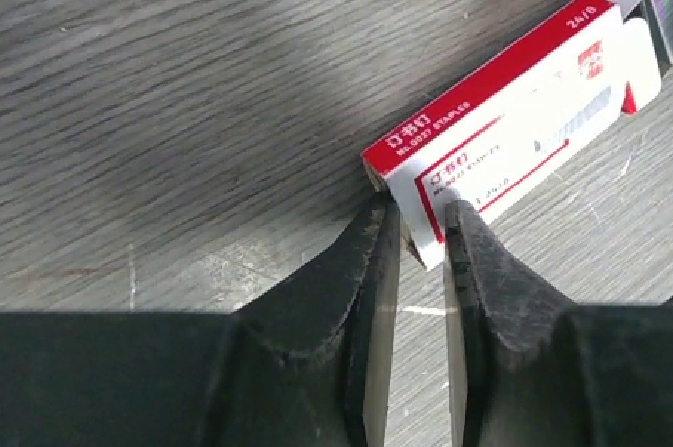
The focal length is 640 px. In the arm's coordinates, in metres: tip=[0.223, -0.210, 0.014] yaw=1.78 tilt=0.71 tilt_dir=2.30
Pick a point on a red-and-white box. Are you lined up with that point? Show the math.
Red-and-white box: at (483, 142)
Spot straight below the gripper: (402, 197)
Offset right in the picture: about 0.013 m
Offset up in the picture: about 0.018 m
Picture right, in the arm's axes = (cos(yaw), sin(yaw)) = (cos(1.78), sin(1.78)) = (-0.208, 0.978)
Picture up, in the arm's axes = (-sin(yaw), cos(yaw)) = (-0.978, -0.208)
Move = offset right * picture right + offset up * picture up = 0.013 * (-0.208, 0.978) + 0.018 * (-0.978, -0.208) = (-0.020, 0.009) m
Target = tip + move = (0.223, -0.210) + (-0.020, 0.009) = (0.203, -0.201) m
Length of the move = sqrt((-0.020)^2 + 0.009^2) = 0.022 m
Lined up (within 0.02 m)? 0.022 >= 0.02, so no
